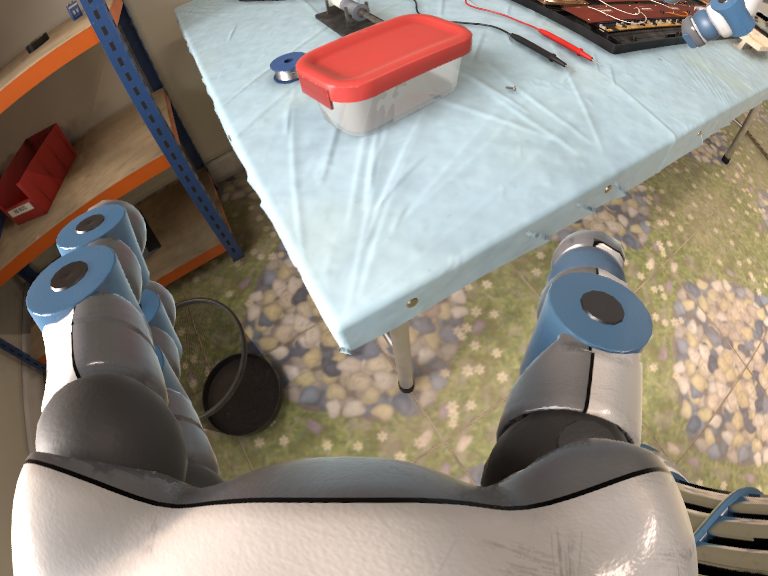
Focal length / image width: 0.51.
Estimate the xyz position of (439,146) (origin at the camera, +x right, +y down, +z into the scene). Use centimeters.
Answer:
(5.0, -12.6, 33.5)

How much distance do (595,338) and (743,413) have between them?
1.23 metres

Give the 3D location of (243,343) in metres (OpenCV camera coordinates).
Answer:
(-0.257, 0.102, 0.687)

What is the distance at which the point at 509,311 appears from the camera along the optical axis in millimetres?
986

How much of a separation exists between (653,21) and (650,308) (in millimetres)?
763

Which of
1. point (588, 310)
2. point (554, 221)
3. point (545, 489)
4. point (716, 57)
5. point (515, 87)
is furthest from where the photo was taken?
point (716, 57)

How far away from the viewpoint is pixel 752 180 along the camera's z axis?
1160 mm

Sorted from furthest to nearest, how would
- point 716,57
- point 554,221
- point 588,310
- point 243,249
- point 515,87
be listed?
point 243,249 → point 716,57 → point 515,87 → point 554,221 → point 588,310

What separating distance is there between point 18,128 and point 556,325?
4.565 feet

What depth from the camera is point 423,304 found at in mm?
293

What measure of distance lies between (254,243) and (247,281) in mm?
138

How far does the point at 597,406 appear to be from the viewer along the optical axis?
2.26 inches

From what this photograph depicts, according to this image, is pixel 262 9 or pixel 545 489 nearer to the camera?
pixel 545 489

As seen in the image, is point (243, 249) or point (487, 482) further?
point (243, 249)

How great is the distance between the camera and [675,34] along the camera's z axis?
444mm

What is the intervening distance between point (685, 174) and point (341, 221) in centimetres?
155.6

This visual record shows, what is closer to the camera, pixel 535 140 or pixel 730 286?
pixel 535 140

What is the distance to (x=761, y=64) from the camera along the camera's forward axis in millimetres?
456

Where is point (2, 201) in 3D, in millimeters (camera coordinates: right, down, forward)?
(-1001, -227, 672)

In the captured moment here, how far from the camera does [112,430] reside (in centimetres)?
4.1

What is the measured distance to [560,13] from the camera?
48.0 centimetres

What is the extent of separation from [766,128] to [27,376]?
360.1cm

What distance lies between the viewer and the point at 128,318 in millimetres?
61
